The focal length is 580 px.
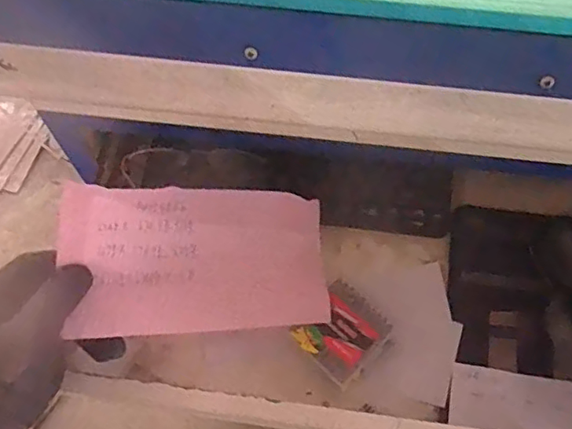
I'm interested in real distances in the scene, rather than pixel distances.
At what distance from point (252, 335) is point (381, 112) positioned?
228 mm

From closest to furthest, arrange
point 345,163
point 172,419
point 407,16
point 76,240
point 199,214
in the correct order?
point 407,16
point 76,240
point 199,214
point 345,163
point 172,419

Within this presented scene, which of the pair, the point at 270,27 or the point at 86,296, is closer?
the point at 270,27

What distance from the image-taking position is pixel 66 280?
0.418 meters

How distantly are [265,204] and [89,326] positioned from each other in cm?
16.4

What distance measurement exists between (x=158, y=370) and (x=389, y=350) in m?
0.194

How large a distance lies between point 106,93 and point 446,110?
224 mm

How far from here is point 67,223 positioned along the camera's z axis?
42.1cm

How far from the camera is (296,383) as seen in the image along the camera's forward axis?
48.3cm

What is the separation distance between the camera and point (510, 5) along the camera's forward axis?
31.9cm

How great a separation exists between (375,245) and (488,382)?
5.84 inches

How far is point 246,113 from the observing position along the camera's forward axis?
0.391 m

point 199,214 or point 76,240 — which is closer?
point 76,240

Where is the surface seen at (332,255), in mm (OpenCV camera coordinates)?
(42, 37, 524)

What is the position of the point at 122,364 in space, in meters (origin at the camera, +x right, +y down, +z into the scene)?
(-0.133, 0.123, 0.486)

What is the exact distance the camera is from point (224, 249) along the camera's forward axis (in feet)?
1.566

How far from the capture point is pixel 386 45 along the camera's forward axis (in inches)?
13.49

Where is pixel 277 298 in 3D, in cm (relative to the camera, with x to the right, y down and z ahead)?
(-0.7, 6.9, 48.0)

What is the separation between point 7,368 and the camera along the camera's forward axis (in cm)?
38.6

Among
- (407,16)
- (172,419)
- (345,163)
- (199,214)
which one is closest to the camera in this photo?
(407,16)

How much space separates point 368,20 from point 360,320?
9.70 inches

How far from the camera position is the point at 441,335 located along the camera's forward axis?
48.0cm

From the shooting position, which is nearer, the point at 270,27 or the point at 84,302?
the point at 270,27
